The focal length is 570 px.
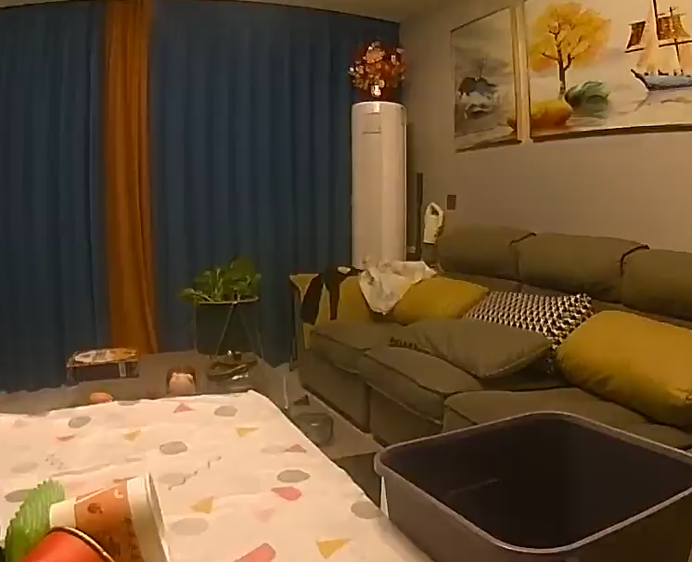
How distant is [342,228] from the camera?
3.752m

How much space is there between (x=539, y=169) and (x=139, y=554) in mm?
2700

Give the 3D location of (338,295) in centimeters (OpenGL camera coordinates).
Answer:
(-4.1, -7.4, -300.0)

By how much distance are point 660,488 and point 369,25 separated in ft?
12.708

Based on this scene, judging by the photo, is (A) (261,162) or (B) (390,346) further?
(A) (261,162)

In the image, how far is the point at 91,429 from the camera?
64.1 cm

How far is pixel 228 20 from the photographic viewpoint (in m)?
3.373

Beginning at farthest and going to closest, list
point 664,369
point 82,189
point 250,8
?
point 250,8, point 82,189, point 664,369

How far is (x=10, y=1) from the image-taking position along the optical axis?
2723 mm

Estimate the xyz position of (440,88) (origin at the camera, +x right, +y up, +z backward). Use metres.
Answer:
(0.591, 1.226, -3.443)

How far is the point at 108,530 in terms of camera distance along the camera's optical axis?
0.336 metres

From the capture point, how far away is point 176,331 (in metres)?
3.338

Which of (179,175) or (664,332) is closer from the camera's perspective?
(664,332)

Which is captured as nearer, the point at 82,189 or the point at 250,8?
the point at 82,189

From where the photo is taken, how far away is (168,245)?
3.302 metres

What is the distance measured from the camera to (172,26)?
323.8cm

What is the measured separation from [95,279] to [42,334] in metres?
0.447

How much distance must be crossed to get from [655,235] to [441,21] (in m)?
2.045

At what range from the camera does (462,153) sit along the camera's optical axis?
10.821 feet

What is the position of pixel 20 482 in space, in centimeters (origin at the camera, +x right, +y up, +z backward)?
(-32.7, -18.9, -48.2)

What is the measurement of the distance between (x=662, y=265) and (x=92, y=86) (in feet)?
10.056

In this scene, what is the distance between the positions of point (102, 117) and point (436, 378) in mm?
2478

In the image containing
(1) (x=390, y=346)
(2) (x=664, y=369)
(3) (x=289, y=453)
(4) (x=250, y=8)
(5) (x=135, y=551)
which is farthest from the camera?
(4) (x=250, y=8)
